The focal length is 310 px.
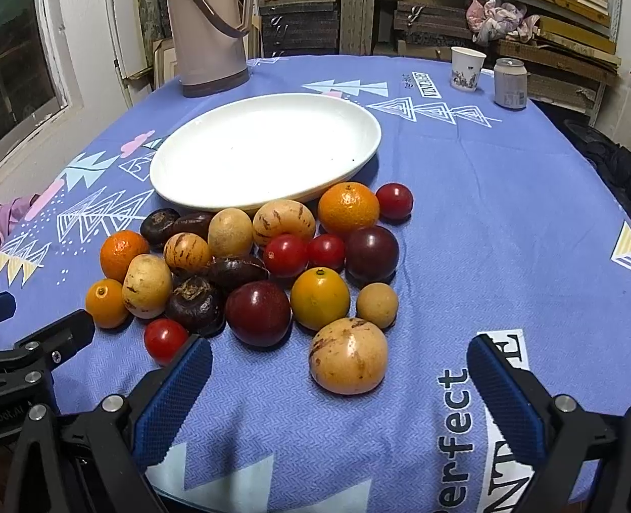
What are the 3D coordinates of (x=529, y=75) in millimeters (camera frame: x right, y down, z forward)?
(989, -857, 1015)

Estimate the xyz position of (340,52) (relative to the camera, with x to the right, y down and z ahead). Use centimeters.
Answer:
(11.0, -102.3, 131.3)

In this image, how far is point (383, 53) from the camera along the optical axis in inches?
49.26

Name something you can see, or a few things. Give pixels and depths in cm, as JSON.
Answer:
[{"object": "can", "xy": [511, 83], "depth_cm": 40.4}, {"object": "paper cup", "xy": [467, 69], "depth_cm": 46.7}, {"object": "yellow speckled fruit", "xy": [348, 355], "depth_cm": 14.8}]

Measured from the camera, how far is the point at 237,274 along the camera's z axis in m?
0.194

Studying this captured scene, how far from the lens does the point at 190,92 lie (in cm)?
57.0

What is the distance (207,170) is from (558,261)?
0.369 metres

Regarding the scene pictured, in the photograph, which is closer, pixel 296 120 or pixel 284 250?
pixel 284 250

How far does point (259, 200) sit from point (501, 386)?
0.204m

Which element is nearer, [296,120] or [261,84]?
[296,120]

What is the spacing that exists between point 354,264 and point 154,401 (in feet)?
0.512

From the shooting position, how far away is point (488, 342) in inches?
3.67

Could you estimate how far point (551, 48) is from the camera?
0.874 metres

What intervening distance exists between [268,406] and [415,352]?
94 mm

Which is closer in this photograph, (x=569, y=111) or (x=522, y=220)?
(x=522, y=220)

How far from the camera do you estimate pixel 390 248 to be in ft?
0.662

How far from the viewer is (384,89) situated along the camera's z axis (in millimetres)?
497

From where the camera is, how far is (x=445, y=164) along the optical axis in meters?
0.318
